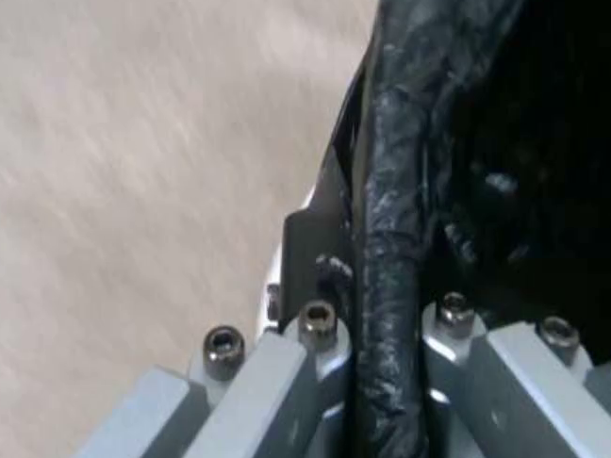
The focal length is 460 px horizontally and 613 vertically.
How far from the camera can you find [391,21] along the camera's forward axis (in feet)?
0.375

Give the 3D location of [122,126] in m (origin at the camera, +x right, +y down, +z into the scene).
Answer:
(-0.149, -0.063, 0.372)

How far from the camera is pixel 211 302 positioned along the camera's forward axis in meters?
0.337

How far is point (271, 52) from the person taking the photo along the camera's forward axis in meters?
0.423

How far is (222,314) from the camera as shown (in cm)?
33.6

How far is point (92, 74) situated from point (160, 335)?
0.183 meters

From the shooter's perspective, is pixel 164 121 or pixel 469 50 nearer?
pixel 469 50

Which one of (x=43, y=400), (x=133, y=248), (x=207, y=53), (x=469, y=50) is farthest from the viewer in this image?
(x=207, y=53)

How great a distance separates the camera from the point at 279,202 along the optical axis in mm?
375

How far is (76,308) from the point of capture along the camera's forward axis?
1.050 ft

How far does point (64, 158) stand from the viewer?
355 millimetres

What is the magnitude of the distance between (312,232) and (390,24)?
0.149 feet

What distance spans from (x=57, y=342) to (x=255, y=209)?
0.158m

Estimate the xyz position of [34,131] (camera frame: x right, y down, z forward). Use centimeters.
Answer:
(-21.5, -5.8, 35.8)

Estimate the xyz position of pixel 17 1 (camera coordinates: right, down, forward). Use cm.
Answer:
(-25.4, -15.1, 39.5)

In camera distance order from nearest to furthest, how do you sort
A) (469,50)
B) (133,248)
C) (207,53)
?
1. (469,50)
2. (133,248)
3. (207,53)

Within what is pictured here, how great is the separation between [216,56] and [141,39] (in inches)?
2.62

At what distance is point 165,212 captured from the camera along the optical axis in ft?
1.164

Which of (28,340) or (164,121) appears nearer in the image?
(28,340)

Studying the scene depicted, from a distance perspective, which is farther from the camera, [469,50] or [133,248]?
[133,248]

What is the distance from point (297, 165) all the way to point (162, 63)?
0.137 meters

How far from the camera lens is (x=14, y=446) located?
287mm

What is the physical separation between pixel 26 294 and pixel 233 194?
156 mm
